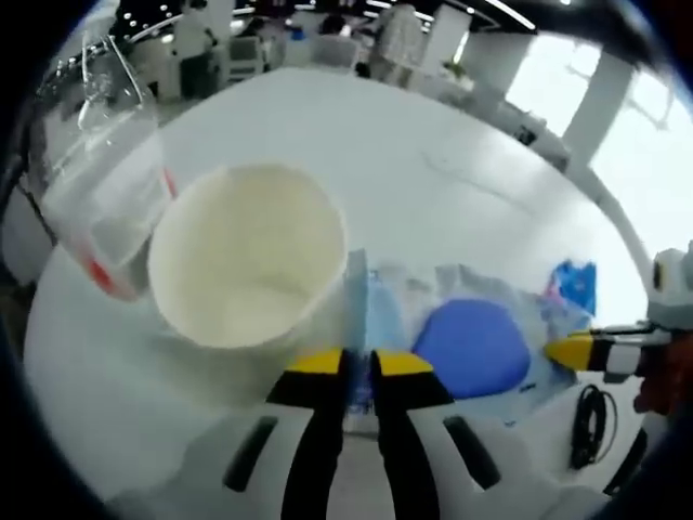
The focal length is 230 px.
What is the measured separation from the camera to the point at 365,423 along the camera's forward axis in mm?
99

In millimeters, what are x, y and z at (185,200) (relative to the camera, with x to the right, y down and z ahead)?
(-64, -20, 67)

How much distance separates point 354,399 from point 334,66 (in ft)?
7.322

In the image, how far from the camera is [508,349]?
135mm

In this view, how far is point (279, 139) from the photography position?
254 millimetres

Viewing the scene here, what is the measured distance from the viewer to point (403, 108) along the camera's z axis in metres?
0.460

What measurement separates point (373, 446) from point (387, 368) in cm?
5.4

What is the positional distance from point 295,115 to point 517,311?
390 mm

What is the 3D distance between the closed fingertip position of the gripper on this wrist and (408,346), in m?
0.034

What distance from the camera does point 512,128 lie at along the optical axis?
1.646m

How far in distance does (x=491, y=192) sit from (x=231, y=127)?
402 millimetres

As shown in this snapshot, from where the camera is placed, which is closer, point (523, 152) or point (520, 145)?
point (523, 152)

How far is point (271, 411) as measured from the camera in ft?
0.202

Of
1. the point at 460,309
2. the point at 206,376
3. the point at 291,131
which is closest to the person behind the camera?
the point at 206,376

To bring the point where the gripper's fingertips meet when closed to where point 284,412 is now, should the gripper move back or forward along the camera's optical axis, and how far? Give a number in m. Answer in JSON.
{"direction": "back", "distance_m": 0.062}

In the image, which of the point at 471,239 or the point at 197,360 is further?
the point at 471,239

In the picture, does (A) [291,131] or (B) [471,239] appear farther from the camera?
(A) [291,131]

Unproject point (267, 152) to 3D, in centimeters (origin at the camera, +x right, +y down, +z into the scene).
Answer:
(-10.1, -11.8, 23.2)

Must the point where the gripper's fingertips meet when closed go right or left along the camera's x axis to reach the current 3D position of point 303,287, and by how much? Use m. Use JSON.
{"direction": "left", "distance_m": 0.028}

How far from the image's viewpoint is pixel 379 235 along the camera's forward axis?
19.1 cm

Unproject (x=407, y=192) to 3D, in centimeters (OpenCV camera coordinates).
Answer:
(5.6, -6.9, 24.0)

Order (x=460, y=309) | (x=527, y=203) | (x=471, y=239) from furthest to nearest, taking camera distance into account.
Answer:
(x=527, y=203) → (x=471, y=239) → (x=460, y=309)

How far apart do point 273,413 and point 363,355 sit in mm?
63

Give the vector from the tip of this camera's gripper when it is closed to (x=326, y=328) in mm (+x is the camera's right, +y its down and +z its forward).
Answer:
(-15, -8, 5)

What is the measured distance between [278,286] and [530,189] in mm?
534

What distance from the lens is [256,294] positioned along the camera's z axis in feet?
0.408

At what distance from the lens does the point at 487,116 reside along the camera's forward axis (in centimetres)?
161.9
